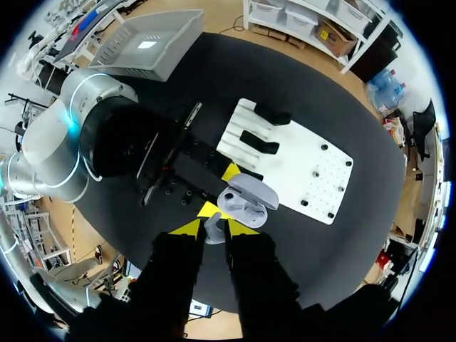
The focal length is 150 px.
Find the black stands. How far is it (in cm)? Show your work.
Location: (258, 142)
Edges: (240, 136), (277, 151)
Size in pixels = √((277 − 240)² + (151 − 136)²) = 40 px
Real size ≈ 6.7 cm
Distance from the camera = focal length × real size ÷ size in pixels = 150 × 6.7 ÷ 40 = 25.1 cm
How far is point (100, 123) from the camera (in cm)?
8.4
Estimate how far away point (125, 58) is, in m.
0.336
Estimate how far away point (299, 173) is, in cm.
26.0
